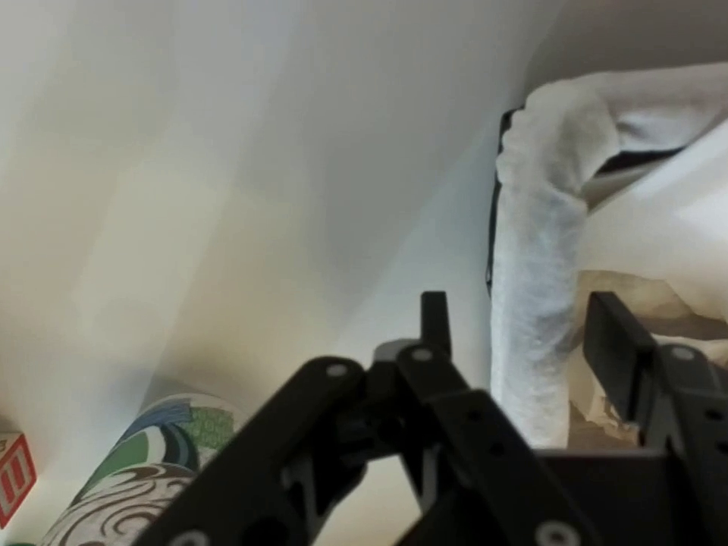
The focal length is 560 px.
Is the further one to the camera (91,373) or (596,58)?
(91,373)

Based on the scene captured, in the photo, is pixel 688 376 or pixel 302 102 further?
pixel 302 102

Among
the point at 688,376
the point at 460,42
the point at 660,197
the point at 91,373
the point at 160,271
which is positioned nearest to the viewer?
the point at 688,376

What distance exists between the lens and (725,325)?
0.222m

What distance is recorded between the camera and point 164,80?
0.670 feet

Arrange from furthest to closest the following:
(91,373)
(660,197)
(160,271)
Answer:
(91,373) → (160,271) → (660,197)

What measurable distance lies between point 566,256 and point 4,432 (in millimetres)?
263

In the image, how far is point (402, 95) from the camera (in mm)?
206

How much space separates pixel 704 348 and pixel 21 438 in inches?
11.92

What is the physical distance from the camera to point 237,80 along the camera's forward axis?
204mm

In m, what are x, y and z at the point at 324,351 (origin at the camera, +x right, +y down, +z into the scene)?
(-0.017, 0.036, 0.255)

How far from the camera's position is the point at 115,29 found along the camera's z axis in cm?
19.8

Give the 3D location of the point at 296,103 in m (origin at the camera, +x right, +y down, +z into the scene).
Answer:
(-0.025, -0.062, 0.208)

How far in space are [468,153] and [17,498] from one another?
0.252m

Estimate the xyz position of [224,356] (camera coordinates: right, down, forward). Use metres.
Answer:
(-0.061, 0.037, 0.255)

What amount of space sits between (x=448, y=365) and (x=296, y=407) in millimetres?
35

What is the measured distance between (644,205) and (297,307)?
0.477ft

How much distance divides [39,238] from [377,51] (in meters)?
0.149

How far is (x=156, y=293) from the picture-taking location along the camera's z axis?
0.241 meters

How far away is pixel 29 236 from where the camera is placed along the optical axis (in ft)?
0.754

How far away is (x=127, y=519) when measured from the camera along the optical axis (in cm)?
18.8

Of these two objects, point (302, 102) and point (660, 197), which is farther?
point (302, 102)

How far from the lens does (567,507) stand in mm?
72
